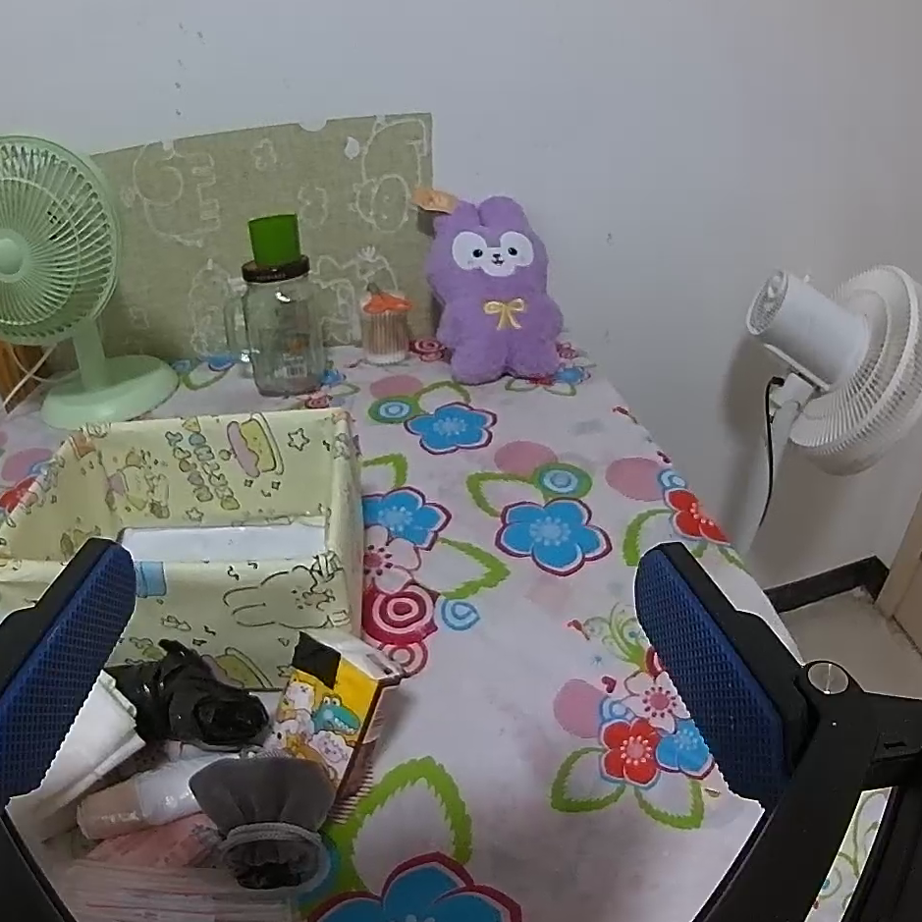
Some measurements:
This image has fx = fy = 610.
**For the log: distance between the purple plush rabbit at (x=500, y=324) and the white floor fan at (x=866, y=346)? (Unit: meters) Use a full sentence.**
A string stretched from the purple plush rabbit at (x=500, y=324) to the white floor fan at (x=866, y=346) would measure 0.482 m.

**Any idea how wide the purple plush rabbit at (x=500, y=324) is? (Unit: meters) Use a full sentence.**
Edge to edge, the purple plush rabbit at (x=500, y=324) spans 0.119 m.

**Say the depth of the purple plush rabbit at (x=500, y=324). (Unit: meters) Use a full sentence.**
Along the camera's viewing axis, the purple plush rabbit at (x=500, y=324) is 0.618 m out.

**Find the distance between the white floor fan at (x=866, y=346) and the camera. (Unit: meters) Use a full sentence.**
The depth at the white floor fan at (x=866, y=346) is 0.576 m.

